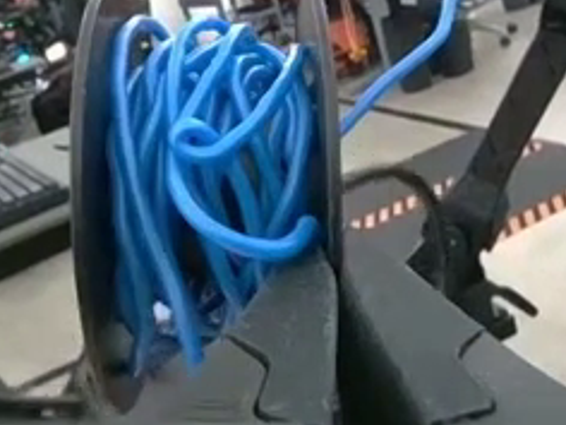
The spot at column 281, row 241 — depth, in millimeters? about 103 millimetres
Which sits further from the lens, the spot at column 27, row 102 or the dark spool near column 101, row 176? the spot at column 27, row 102
Not the pixel distance, the real one: how far is the spot at column 243, row 114 from the dark spool near column 101, row 176, in millimeters? about 25 millimetres
Please tell me the depth of the spot at column 137, row 116 as seen from the camera. Answer in millimeters. about 122 millimetres
how far away is the spot at column 243, row 114 from the camera in this shot
Answer in millimeters. about 118 millimetres
Estimate how far from the lens the spot at column 231, row 270 is. Answer in millimeters. about 113 millimetres
Check: the spot at column 94, row 111 nearer than 52 millimetres to camera? no
